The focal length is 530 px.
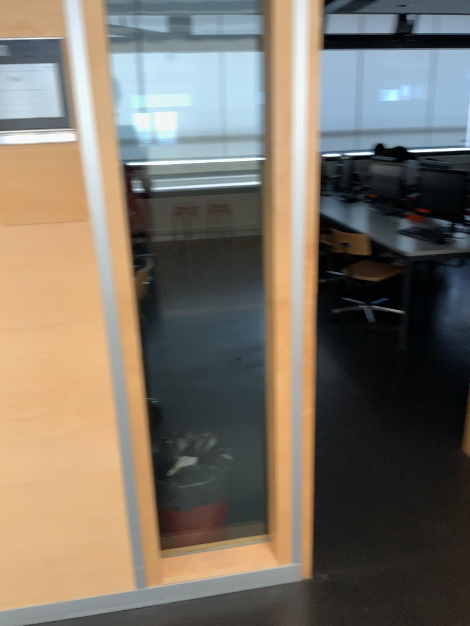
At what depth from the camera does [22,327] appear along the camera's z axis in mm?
1462

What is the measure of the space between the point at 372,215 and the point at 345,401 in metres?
1.89

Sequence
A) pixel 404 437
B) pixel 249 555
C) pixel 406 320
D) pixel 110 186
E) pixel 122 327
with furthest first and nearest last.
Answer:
1. pixel 406 320
2. pixel 404 437
3. pixel 249 555
4. pixel 122 327
5. pixel 110 186

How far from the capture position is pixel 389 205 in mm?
4488

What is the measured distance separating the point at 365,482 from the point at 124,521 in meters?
1.20

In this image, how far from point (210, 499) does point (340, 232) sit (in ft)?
8.67

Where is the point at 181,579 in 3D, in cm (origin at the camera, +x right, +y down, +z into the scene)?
(-19, 96, 185)

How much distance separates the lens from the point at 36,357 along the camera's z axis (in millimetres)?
1497

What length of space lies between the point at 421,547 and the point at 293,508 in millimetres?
518

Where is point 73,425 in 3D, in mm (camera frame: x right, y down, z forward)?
(-485, 361, 1588)

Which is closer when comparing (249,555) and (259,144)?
(259,144)

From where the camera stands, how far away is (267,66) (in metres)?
1.37

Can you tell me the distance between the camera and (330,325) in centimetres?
425

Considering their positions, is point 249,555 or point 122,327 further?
point 249,555

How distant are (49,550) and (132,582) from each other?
31cm

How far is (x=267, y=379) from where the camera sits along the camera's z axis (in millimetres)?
1695

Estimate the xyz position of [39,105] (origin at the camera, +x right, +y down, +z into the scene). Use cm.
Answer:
(-48, -49, 129)

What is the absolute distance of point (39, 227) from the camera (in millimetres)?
1388

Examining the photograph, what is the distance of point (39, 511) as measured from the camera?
1.66m

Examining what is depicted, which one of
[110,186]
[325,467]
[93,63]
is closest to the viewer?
[93,63]

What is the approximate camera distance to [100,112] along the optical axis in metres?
1.32

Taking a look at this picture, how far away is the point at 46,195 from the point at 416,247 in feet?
10.2

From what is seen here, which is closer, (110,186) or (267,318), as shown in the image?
(110,186)
